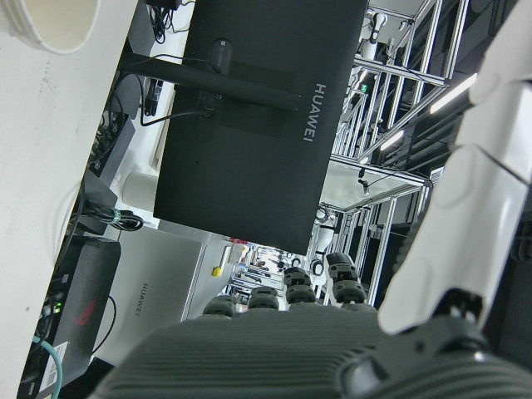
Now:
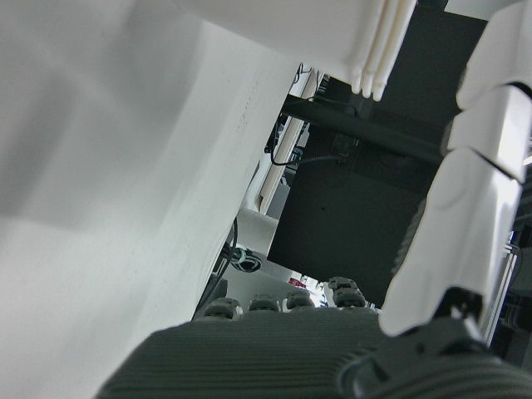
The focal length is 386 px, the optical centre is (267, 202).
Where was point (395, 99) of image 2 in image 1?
[250, 50]
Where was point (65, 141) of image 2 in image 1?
out of view
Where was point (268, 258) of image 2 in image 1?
[155, 215]
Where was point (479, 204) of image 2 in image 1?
moved
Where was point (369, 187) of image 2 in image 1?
[235, 137]
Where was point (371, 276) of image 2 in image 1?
[247, 219]
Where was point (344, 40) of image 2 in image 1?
out of view
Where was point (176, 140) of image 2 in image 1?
out of view
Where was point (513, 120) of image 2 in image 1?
moved
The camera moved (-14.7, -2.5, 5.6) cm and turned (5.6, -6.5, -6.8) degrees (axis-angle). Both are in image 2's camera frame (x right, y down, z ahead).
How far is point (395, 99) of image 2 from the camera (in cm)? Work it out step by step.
Match in image 1: (250, 50)
Lens distortion: small
With the camera's turn undone = (250, 50) rotated by (-5.6, 6.5, 6.8) degrees = (309, 93)
Shift in x = 309 - 395 = -86 px
Pixels from centre = 309 - 267 = 42 px
Depth = (focal length * move right - pixels from centre * move ahead) / shift = (386 * (-14.7) - 42 * 5.6) / (-86) = (-5674.2 - 235.2) / (-86) = -5909.4 / (-86) = 68.7 cm
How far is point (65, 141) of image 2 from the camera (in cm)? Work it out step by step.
Match in image 1: out of view, so can't triangulate
Estimated depth ≈ 16.7 cm
